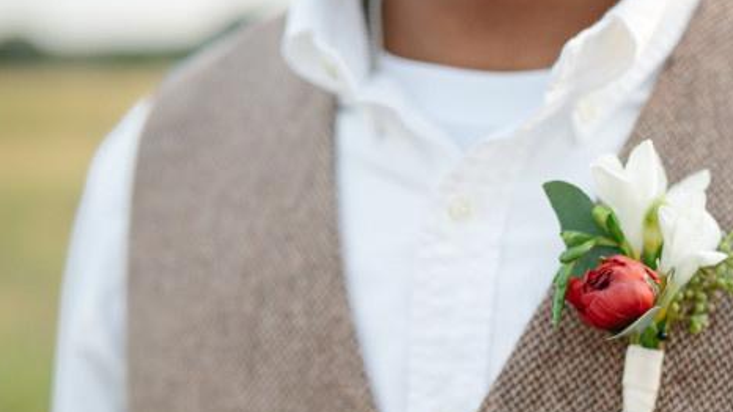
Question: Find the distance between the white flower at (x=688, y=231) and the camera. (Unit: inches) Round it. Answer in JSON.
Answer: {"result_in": 26}

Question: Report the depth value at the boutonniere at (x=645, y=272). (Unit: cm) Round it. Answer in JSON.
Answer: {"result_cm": 66}

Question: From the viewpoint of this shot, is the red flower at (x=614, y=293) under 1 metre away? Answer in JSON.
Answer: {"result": true}

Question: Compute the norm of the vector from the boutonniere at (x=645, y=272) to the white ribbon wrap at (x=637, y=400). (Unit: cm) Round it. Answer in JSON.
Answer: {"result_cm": 6}

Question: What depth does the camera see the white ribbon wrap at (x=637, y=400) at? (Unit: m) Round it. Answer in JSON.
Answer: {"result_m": 0.69}

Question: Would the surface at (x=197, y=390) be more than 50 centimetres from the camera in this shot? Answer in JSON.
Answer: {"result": true}

